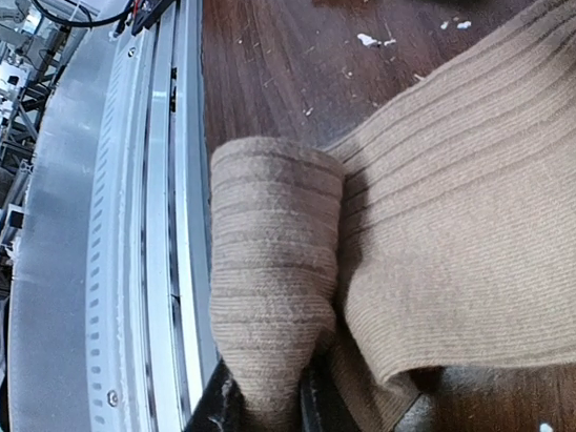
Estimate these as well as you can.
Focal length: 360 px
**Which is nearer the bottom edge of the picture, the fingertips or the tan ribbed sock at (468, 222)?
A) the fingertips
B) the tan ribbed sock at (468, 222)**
A

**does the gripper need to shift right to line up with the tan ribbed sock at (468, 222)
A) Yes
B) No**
A

